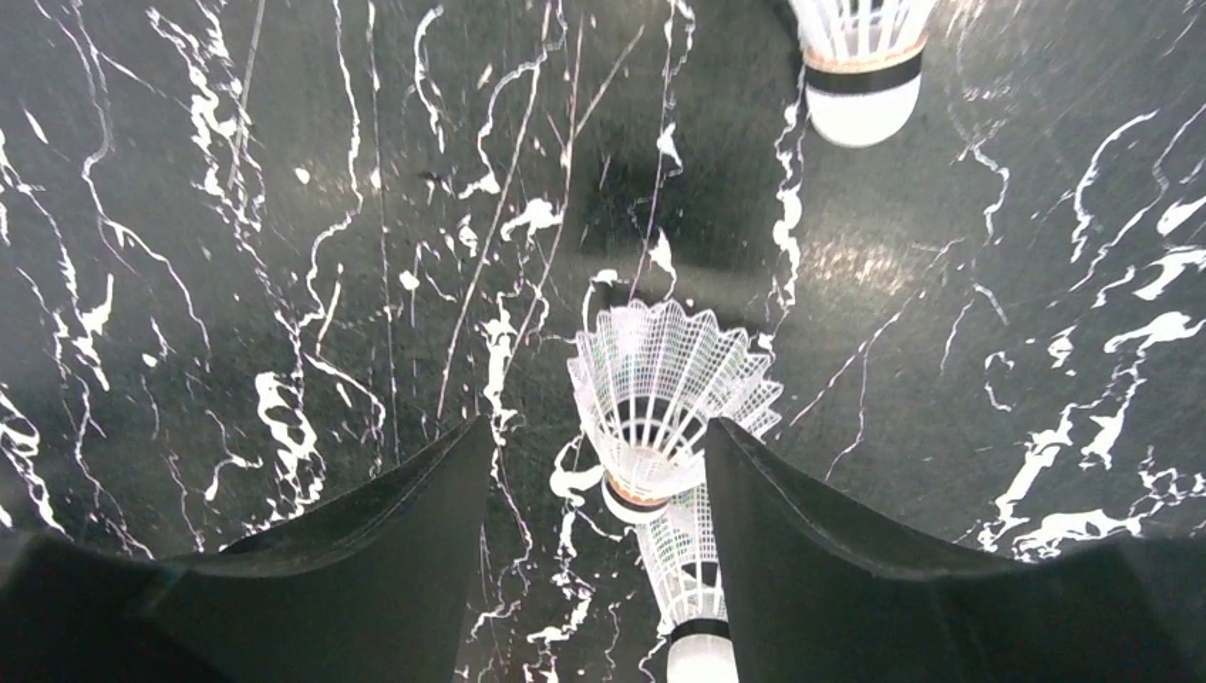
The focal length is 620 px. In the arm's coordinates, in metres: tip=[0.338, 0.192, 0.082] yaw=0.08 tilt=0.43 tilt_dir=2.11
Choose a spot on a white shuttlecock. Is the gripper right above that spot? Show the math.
White shuttlecock: pixel (861, 34)
Spot straight below the gripper: (639, 315)
Gap right in the image ≈ 0.052 m
Gap up in the image ≈ 0.085 m
Image right, in the arm's axes = (cos(yaw), sin(yaw)) = (cos(0.08), sin(0.08)) = (0.997, 0.080)
Image up, in the arm's axes = (-sin(yaw), cos(yaw)) = (-0.080, 0.997)
Move = gap right × image right + gap up × image up = 0.052 × (0.997, 0.080) + 0.085 × (-0.080, 0.997) = (0.045, 0.089) m
Goal = tip + move = (0.338, 0.192) + (0.045, 0.089) = (0.383, 0.281) m
Length of the move = √(0.045² + 0.089²) = 0.100 m
Lined up (within 0.02 m)? 0.100 ≥ 0.02, so no
